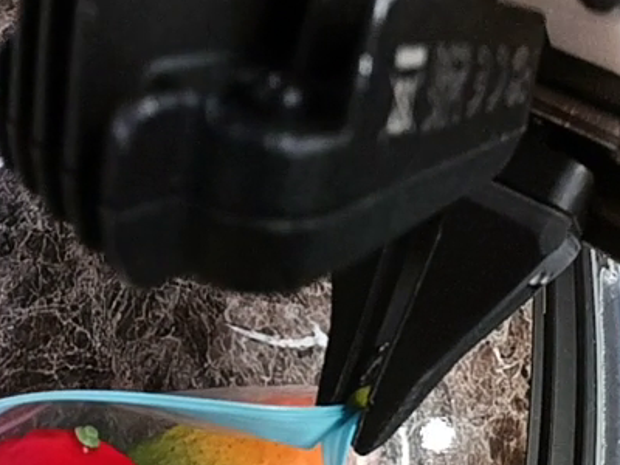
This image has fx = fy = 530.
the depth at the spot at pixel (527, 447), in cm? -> 27.0 centimeters or so.
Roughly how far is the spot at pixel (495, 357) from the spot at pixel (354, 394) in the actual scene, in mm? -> Just about 195 millimeters.
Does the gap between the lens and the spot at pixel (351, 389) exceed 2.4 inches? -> yes
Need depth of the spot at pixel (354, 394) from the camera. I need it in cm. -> Somewhere near 12.8 centimeters.
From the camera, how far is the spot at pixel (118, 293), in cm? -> The camera is 24.4 centimeters from the spot at pixel (118, 293).
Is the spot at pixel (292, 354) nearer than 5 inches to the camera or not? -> no
